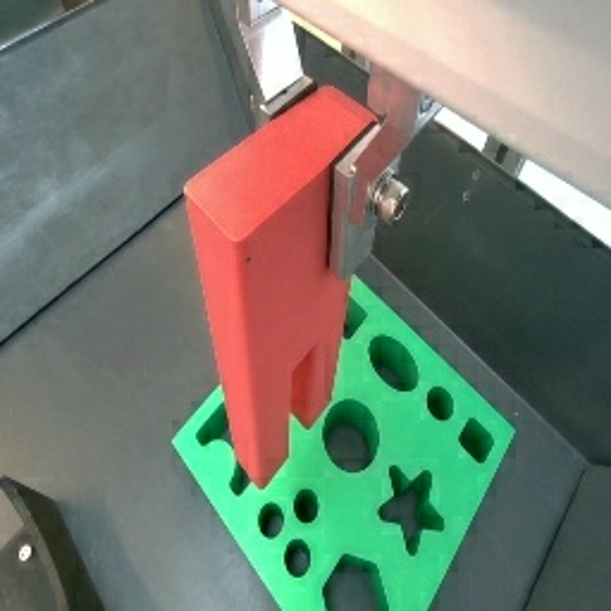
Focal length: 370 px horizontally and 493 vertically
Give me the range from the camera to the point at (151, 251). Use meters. Approximately 0.495 m
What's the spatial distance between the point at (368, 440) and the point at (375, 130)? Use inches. Approximately 12.0 in
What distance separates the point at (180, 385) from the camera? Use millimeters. Approximately 418 mm
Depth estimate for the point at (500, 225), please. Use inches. Approximately 14.3 in
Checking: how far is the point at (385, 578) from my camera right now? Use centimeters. Approximately 29.8 cm
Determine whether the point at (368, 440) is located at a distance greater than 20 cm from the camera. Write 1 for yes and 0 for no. 1
